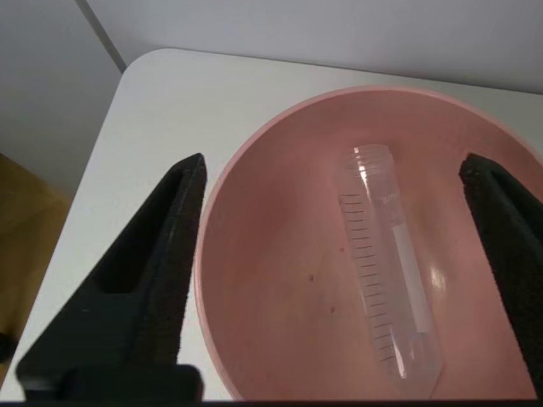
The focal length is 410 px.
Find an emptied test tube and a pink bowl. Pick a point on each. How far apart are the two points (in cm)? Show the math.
Emptied test tube: at (381, 247), depth ≈ 21.2 cm
Pink bowl: at (282, 312), depth ≈ 20.2 cm
Gap across the image ≈ 5.9 cm
Depth gap = 21.2 - 20.2 = 1.0 cm
Straight-line distance = √(gap across the image² + depth gap²) = √(5.9² + 1.0²) = 6.0 cm
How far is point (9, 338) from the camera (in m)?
0.91
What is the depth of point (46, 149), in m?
0.61
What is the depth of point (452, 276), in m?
0.21
